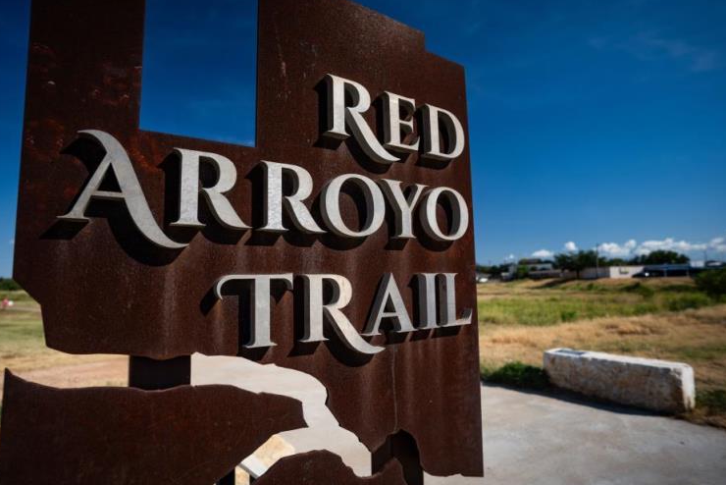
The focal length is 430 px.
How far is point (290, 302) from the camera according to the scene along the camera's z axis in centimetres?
206

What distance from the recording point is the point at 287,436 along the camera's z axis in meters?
6.37

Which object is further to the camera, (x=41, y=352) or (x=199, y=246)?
(x=41, y=352)

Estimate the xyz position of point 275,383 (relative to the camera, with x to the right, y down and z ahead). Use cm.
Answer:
(-185, 297, 913)

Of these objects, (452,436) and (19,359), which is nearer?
(452,436)

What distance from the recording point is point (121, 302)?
1.68 m

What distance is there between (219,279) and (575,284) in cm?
6849

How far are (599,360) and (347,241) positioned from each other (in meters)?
7.88

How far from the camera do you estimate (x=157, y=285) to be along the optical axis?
1.76 meters

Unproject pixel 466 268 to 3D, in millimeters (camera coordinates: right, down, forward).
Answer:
(682, 171, 2849)

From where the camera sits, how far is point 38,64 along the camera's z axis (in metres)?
1.63

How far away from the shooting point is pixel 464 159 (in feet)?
9.58

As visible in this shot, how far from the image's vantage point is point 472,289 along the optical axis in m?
2.89

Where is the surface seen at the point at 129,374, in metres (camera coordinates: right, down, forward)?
(-0.97, 0.55, 1.81)

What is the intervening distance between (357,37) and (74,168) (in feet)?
5.38

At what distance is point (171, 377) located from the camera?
180 centimetres

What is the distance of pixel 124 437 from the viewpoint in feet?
5.36

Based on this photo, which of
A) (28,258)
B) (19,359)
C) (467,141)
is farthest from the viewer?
(19,359)

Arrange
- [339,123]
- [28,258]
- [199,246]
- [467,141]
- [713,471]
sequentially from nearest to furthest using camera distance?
1. [28,258]
2. [199,246]
3. [339,123]
4. [467,141]
5. [713,471]

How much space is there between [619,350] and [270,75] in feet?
43.1

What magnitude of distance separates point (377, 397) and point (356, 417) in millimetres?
155

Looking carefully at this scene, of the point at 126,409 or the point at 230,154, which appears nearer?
the point at 126,409

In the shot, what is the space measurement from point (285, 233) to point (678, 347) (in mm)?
14068
